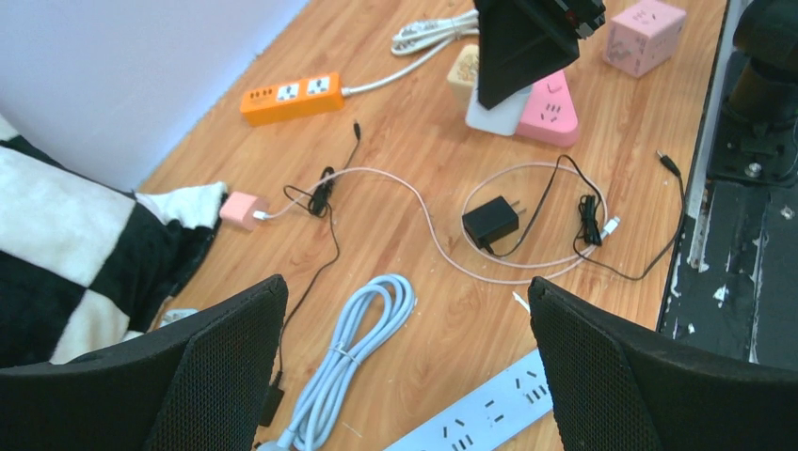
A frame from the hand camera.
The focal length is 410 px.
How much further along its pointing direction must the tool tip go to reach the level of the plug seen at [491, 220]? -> Something like 19.4 centimetres.
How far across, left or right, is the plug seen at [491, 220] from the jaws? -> Probably 8.4 centimetres to the right.
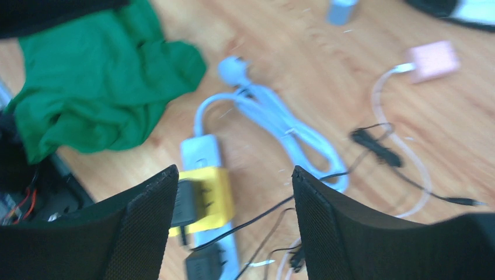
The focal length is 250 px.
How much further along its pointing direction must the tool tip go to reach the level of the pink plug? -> Something like 18.3 centimetres.
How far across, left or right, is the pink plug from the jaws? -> Probably 23.0 centimetres to the right.
